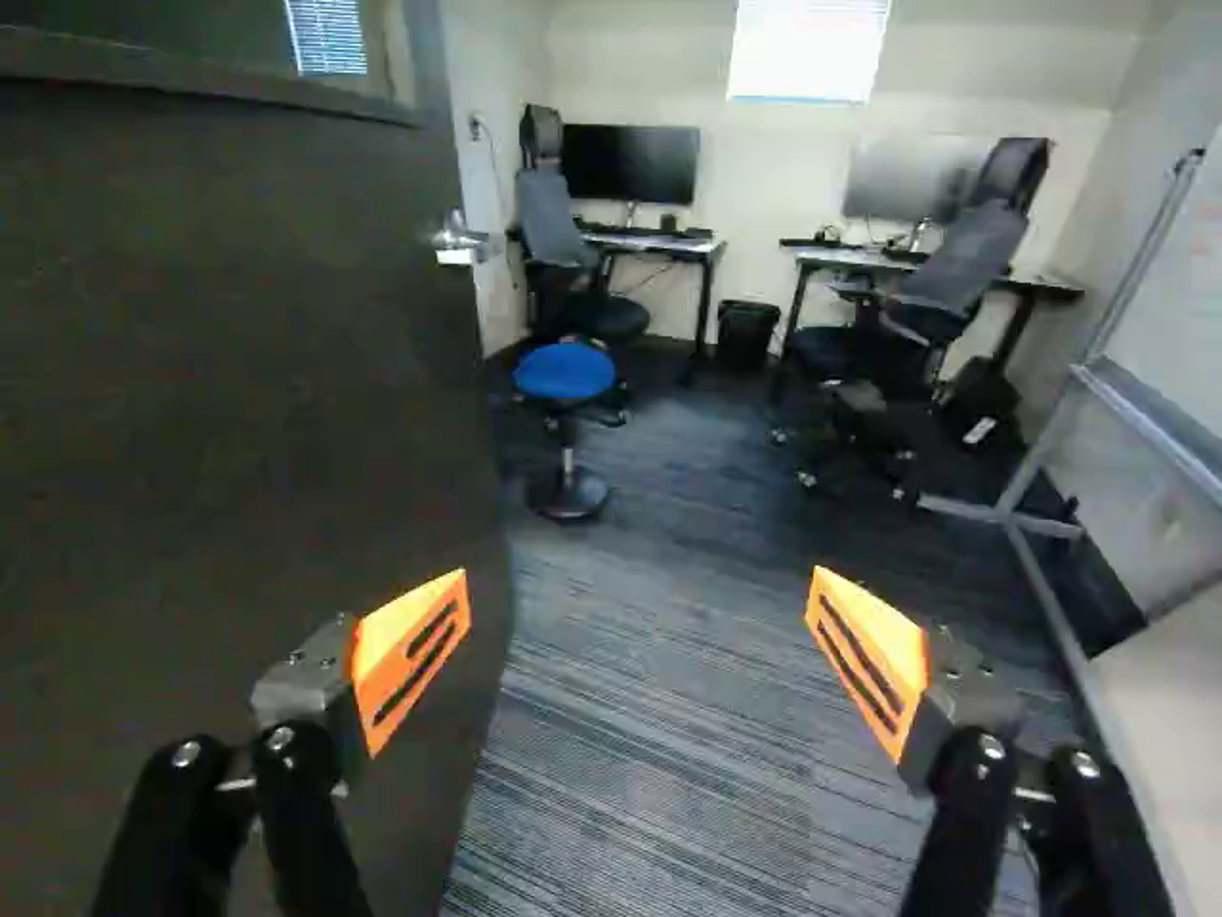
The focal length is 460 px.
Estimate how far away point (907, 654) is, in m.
0.13
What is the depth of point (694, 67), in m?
2.36
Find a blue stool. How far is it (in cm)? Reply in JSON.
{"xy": [558, 377], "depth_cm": 139.4}
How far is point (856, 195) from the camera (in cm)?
233.8
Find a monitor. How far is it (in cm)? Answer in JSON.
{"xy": [613, 163], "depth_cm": 260.8}
